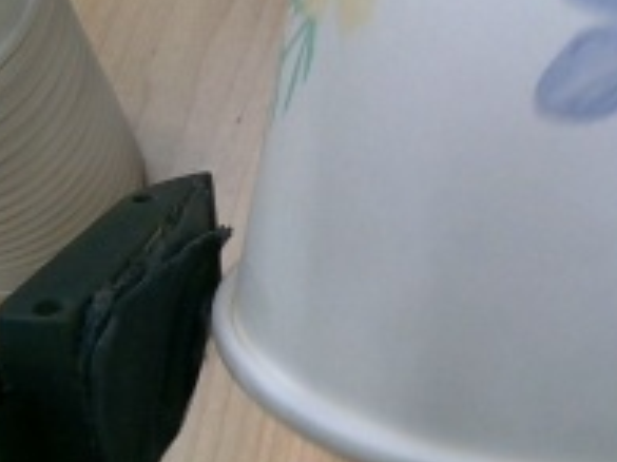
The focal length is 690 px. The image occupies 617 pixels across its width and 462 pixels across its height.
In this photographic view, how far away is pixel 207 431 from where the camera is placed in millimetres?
205

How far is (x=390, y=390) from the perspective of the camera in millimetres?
75

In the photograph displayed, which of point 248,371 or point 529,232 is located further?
point 248,371

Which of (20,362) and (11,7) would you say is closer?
(20,362)

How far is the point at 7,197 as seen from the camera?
0.173 m

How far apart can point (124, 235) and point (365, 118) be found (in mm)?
34

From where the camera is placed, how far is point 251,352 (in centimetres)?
8.5

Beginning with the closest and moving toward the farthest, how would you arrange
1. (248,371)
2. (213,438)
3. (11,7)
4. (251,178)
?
1. (248,371)
2. (11,7)
3. (213,438)
4. (251,178)

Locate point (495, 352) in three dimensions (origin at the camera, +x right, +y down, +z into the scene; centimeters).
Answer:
(1.7, 1.1, 6.0)

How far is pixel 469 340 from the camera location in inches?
2.36

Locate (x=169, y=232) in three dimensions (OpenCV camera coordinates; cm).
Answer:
(-1.7, 0.0, 8.9)

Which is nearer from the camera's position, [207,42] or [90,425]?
[90,425]

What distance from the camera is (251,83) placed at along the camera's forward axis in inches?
9.78

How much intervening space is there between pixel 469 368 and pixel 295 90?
0.031 metres

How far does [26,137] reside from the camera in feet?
0.531

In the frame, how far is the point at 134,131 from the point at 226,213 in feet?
0.143

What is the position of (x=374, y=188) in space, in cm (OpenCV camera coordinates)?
(0.7, -0.4, 7.0)

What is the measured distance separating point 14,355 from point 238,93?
7.38 inches

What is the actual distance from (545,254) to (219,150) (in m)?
0.192

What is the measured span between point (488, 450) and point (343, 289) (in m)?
0.023

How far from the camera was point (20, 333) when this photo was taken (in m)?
0.069

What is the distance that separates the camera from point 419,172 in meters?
0.059

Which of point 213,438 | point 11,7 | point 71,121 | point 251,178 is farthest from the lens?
point 251,178
